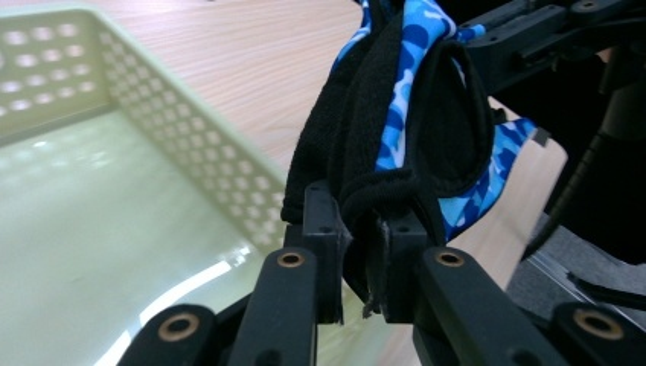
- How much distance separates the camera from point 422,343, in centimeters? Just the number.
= 7.0
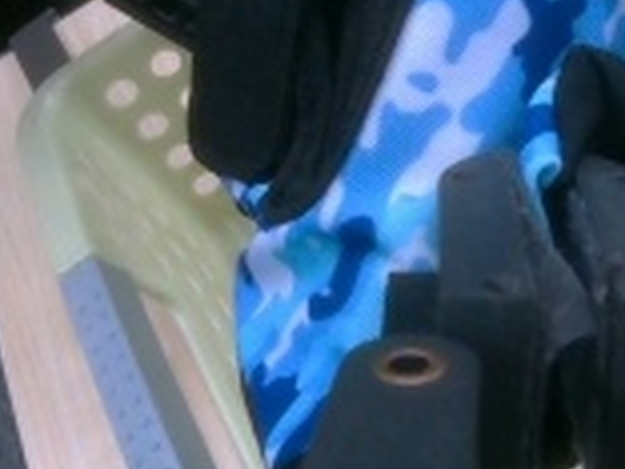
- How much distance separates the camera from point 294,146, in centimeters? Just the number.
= 15.0
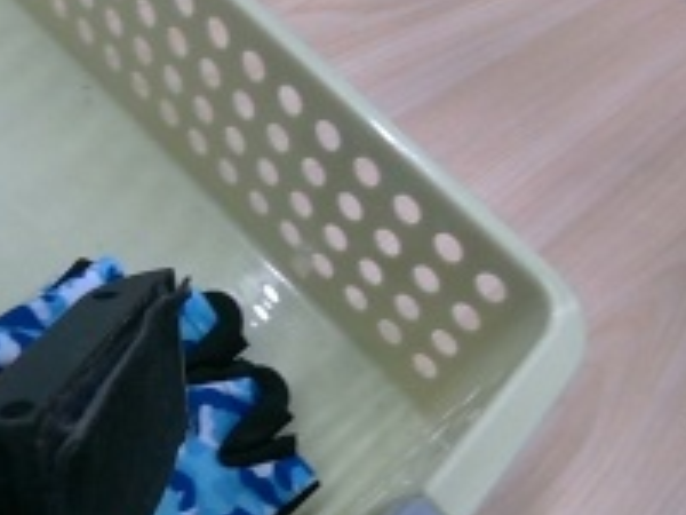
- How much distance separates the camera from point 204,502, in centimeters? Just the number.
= 18.8
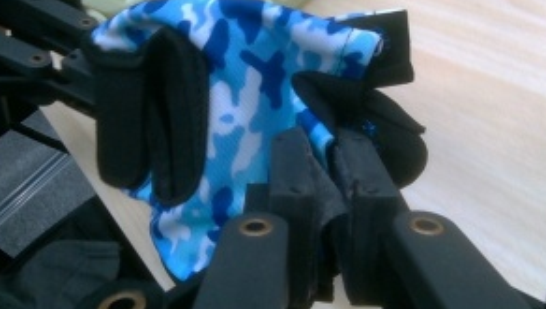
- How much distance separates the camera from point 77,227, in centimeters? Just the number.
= 38.3
